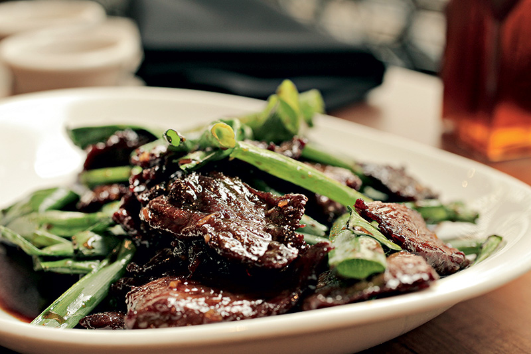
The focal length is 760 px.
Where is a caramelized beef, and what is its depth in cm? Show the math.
Pixel: (221, 299)
Edges: (125, 317), (320, 269)
Size in the image = √((320 - 125)² + (317 - 269)²) = 201 px
Actual size ≈ 7.0 cm
Depth = focal length · actual size / size in the image = 760 · 7.0 / 201 = 26.5 cm
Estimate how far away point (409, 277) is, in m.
0.257
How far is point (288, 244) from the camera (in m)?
0.273
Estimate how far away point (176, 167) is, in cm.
31.4
